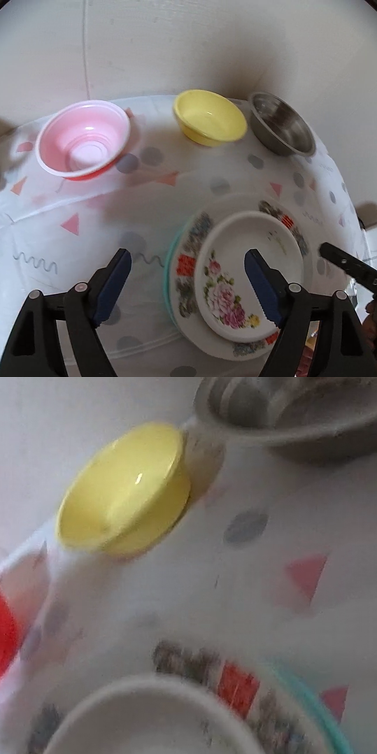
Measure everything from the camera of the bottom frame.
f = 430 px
Along the camera's viewing axis, the surface at [208, 419] is 26.9 centimetres out.
In the depth comparison of the teal plate at [334, 735] and the surface at [87, 663], the closer one is the teal plate at [334, 735].
From the teal plate at [334, 735] to the surface at [18, 702] it is 25.0 centimetres.
Between the surface at [150, 612] and the surface at [87, 663], the distance is 5.9 centimetres.
The surface at [66, 519] has a depth from the camera of 33.0 centimetres.
Looking through the camera, the surface at [212, 568] is about 26.1 centimetres away.
Looking through the camera, the surface at [150, 612] is about 27.0 centimetres away.
